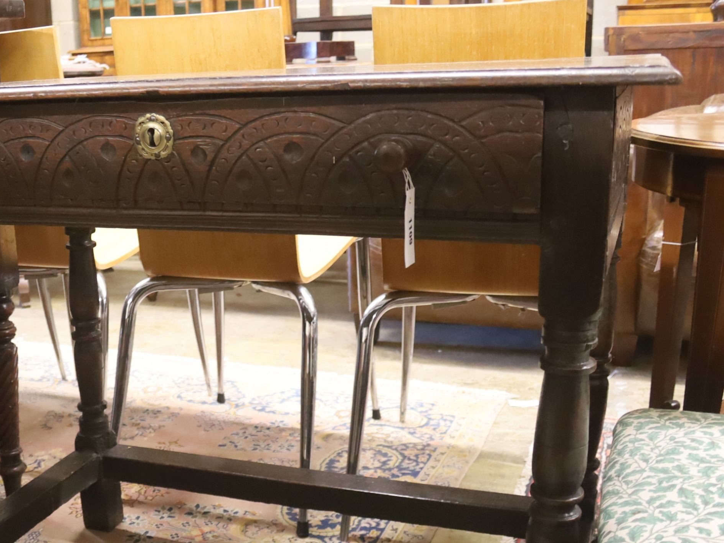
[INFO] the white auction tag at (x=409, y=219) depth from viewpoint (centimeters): 123.3
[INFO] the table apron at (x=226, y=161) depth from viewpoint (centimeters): 130.1
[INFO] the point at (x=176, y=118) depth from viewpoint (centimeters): 130.9
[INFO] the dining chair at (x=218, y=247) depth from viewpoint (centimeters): 193.1
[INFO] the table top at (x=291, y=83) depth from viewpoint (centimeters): 122.6
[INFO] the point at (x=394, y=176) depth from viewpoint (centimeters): 124.7
